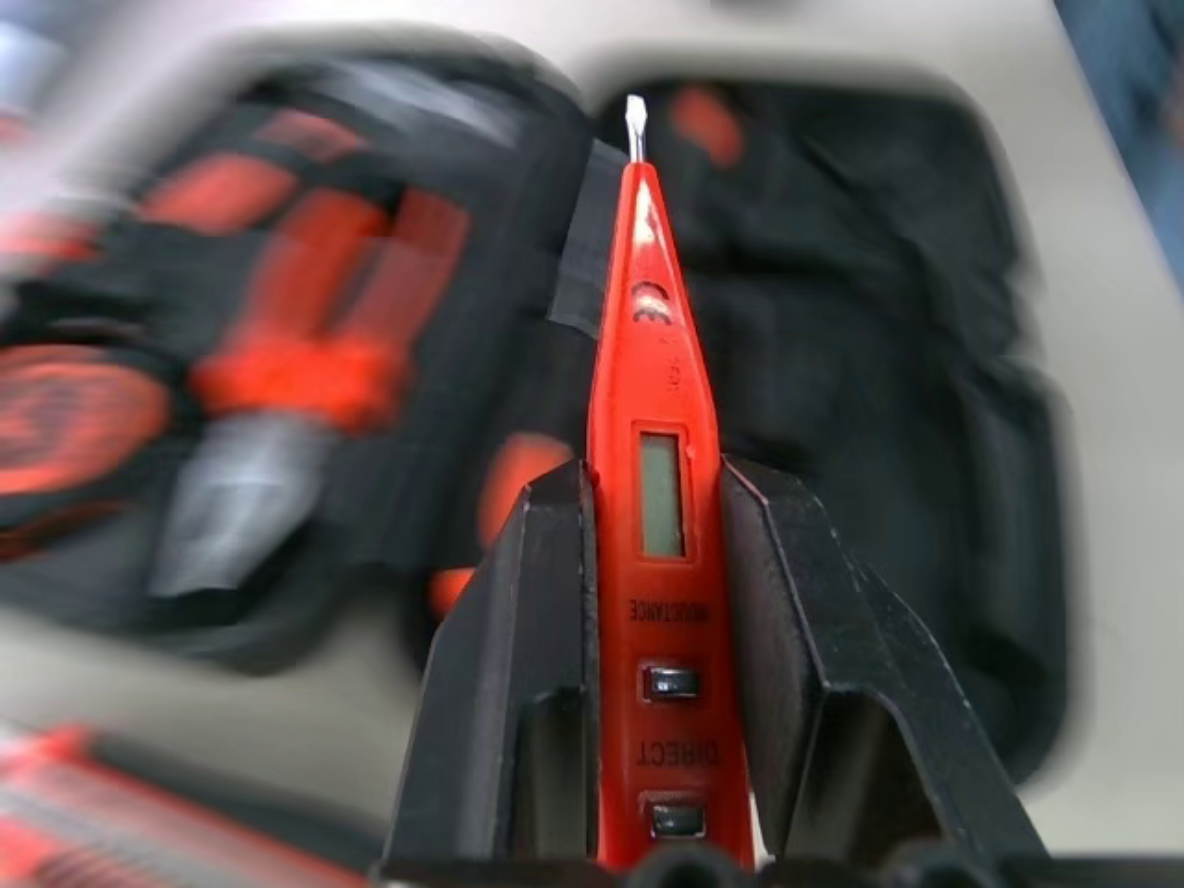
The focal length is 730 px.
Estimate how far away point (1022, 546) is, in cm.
14.9
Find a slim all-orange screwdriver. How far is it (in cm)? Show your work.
Position in the image: (652, 491)
Endpoints: (595, 483), (720, 480)
Span in pixels = sqrt((720 - 595)^2 + (483 - 480)^2) = 125 px
Actual span ≈ 1.5 cm
Distance = focal length * actual span / span in pixels = 730 * 1.5 / 125 = 8.8 cm
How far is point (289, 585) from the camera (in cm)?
15.6
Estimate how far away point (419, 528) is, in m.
0.16
